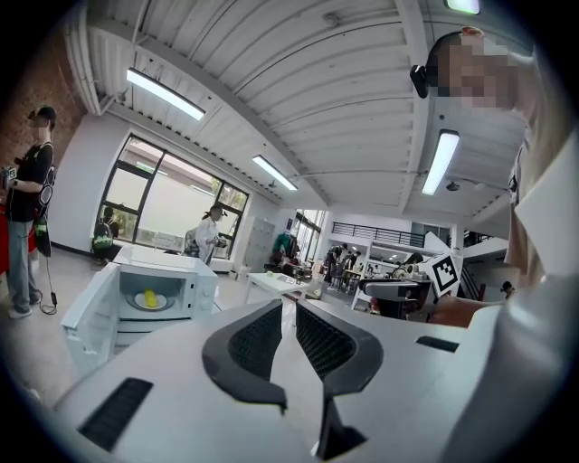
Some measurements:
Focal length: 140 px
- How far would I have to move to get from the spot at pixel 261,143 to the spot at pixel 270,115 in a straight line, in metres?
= 0.70
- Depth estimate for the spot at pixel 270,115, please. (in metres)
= 1.53
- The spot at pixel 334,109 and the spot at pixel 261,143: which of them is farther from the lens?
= spot at pixel 261,143
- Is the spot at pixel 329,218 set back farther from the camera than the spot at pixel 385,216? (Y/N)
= Y
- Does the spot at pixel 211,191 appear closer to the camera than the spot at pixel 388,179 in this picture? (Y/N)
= N
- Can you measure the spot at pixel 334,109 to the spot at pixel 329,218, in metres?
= 4.12
